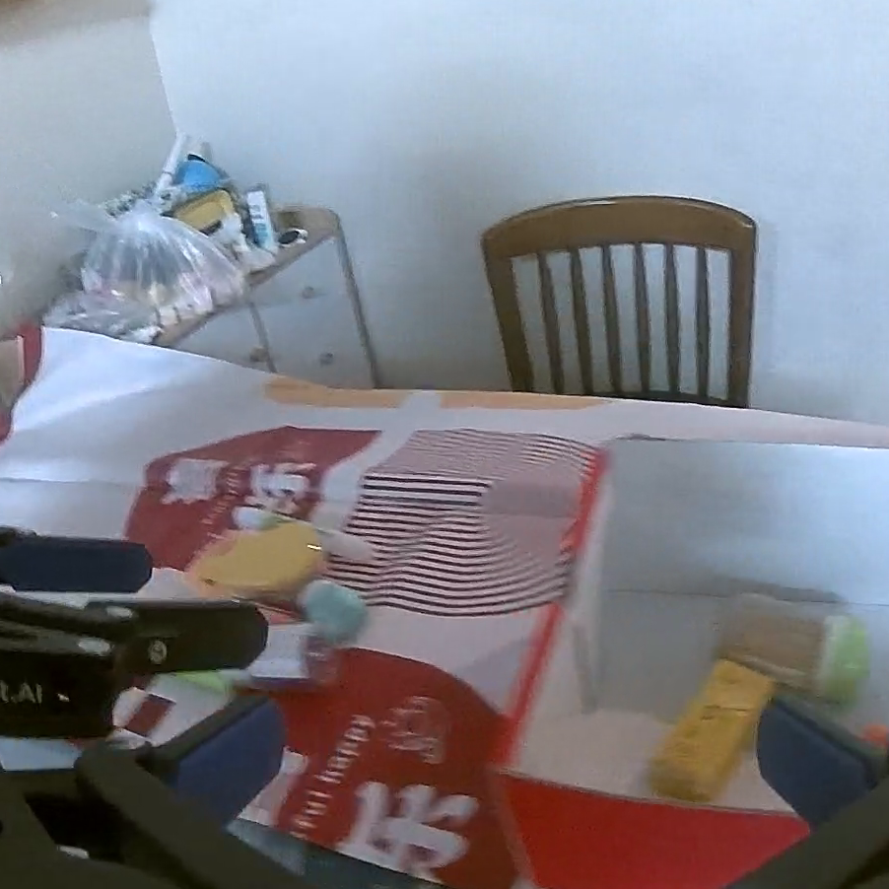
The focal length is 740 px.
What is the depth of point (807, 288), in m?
1.126
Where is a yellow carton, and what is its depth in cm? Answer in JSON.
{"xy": [710, 732], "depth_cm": 32.8}
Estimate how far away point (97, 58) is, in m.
0.982
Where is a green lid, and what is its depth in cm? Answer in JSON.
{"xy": [849, 658], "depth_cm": 33.6}
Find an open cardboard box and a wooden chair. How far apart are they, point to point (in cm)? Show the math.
Open cardboard box: at (833, 459), depth ≈ 36.4 cm
Wooden chair: at (618, 302), depth ≈ 123.1 cm
Offset across the image ≈ 36.3 cm
Depth offset = 123.1 - 36.4 = 86.7 cm
Distance = √(offset across the image² + depth offset²) = √(36.3² + 86.7²) = 94.0 cm
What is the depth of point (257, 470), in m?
0.606
